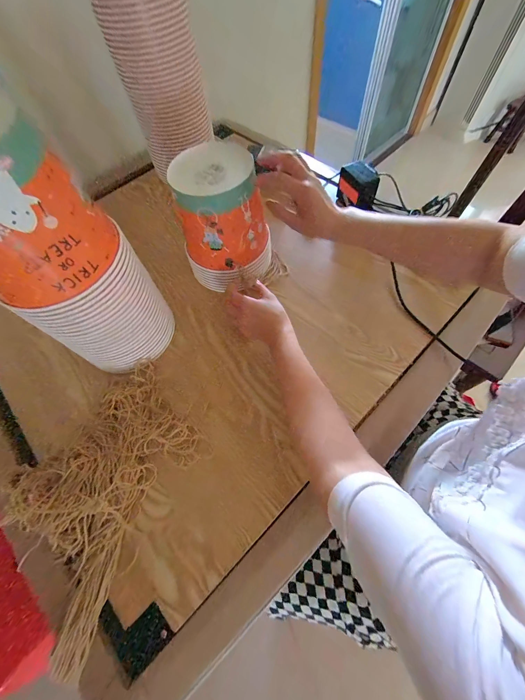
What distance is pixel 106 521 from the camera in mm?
356

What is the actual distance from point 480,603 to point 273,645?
1.567 feet

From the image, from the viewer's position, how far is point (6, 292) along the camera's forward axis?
11.18 inches

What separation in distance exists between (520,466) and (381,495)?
4.93 inches

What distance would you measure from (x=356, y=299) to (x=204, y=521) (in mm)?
442

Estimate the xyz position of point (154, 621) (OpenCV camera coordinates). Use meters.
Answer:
(-0.130, 0.328, 0.329)

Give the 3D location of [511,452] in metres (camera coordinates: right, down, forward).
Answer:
(0.237, 0.097, 0.259)

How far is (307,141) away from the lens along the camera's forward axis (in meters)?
1.45

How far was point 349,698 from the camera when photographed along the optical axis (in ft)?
1.43

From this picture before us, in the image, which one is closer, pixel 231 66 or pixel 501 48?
pixel 231 66

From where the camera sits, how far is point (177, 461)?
1.321ft

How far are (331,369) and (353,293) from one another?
16.2 cm

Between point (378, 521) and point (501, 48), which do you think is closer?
point (378, 521)

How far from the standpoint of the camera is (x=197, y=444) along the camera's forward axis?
409mm

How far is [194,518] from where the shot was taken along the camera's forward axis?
1.247 ft

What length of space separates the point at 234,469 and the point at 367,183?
0.61 meters

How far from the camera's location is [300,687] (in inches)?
16.75

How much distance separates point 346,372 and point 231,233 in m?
0.29

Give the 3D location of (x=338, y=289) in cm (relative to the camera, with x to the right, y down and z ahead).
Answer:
(14.6, -11.7, 52.8)

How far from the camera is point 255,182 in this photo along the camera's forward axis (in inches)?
15.00

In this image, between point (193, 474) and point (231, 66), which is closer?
point (193, 474)

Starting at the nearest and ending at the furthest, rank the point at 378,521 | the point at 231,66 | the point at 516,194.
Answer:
the point at 378,521 < the point at 231,66 < the point at 516,194

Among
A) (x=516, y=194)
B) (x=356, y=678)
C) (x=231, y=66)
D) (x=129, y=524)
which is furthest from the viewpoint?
(x=516, y=194)
